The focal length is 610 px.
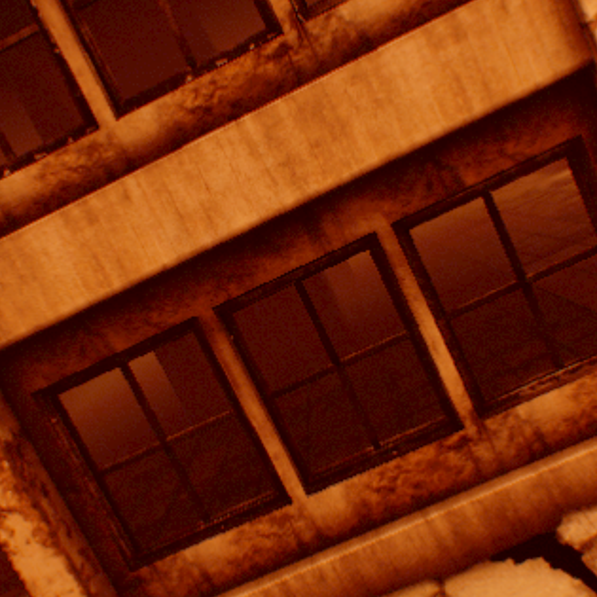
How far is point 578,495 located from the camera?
14.3 feet

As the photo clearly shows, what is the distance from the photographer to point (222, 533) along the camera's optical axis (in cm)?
460

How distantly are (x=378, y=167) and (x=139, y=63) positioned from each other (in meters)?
6.44

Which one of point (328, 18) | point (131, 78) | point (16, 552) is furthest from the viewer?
point (131, 78)

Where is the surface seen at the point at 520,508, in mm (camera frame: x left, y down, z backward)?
(-1586, 1504, -4390)

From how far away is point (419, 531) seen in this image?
443cm

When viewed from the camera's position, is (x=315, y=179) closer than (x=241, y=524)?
Yes

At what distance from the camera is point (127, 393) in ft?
46.9

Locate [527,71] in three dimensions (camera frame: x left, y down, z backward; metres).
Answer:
(-1.46, -1.45, -3.85)

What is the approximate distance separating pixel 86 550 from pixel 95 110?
10.5ft

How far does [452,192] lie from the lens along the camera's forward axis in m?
4.12

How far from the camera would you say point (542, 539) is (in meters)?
4.21

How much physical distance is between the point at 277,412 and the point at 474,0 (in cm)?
307

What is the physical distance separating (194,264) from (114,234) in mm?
572

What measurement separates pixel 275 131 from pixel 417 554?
3170 mm

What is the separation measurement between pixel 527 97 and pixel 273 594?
392 cm

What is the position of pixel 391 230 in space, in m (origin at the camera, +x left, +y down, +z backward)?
(-0.64, -0.47, -4.17)

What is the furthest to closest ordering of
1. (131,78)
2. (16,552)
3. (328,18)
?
1. (131,78)
2. (16,552)
3. (328,18)

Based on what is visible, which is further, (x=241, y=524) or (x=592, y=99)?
(x=241, y=524)

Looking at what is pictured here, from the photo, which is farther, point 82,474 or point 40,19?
point 82,474

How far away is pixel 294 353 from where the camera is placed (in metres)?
9.82

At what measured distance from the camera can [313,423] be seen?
7096mm

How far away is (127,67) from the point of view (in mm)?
9062
